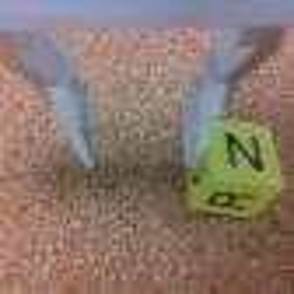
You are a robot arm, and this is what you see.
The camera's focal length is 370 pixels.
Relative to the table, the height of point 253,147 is 1.5 inches.
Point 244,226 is 0.0 inches above the table.
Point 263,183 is 1.5 inches above the table.
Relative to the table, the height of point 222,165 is 1.6 inches.
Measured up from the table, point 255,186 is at 1.4 inches.
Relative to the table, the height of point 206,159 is 1.4 inches.
